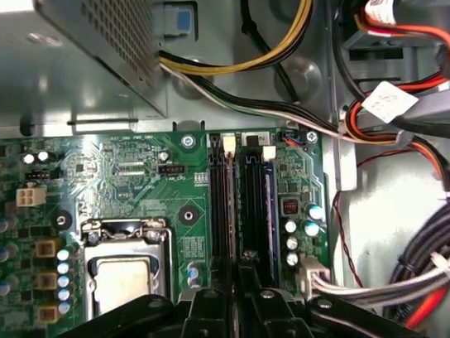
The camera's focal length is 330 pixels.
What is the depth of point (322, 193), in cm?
19.3
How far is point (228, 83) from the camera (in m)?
0.20
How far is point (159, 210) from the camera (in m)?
0.19
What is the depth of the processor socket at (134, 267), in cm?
18.6
